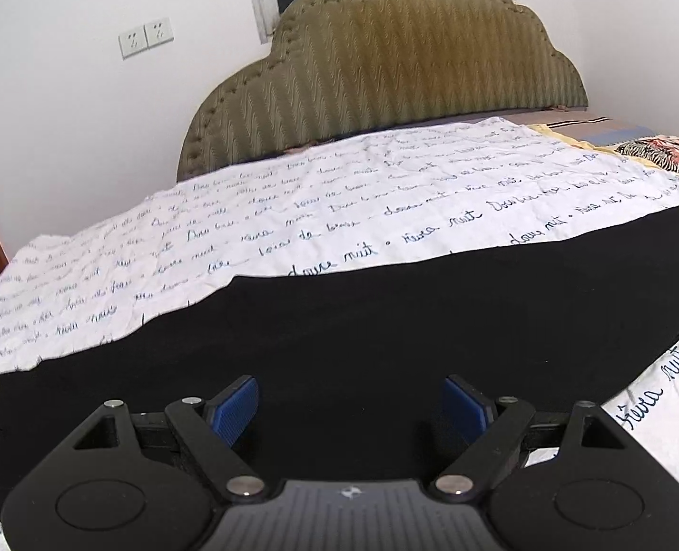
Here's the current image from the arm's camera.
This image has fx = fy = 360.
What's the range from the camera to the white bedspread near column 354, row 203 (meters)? Close to 0.458 m.
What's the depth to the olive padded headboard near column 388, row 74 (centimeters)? The depth is 111.6 cm.
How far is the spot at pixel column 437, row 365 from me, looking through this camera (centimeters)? The spot at pixel column 437, row 365 sits about 19.9 cm away.
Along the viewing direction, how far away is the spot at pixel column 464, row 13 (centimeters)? 110.1 cm.
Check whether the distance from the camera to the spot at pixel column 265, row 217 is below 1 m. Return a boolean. true
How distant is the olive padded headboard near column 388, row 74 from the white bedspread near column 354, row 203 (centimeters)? I get 91.7 cm.
